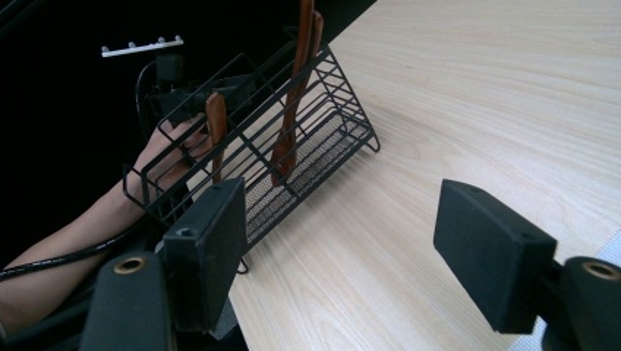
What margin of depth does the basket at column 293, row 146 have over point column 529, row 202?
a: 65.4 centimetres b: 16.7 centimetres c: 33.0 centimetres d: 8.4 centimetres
d
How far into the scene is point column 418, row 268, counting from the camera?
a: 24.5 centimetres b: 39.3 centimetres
a
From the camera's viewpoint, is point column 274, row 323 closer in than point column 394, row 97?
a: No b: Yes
b
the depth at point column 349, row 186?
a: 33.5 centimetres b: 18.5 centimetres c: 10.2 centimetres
a
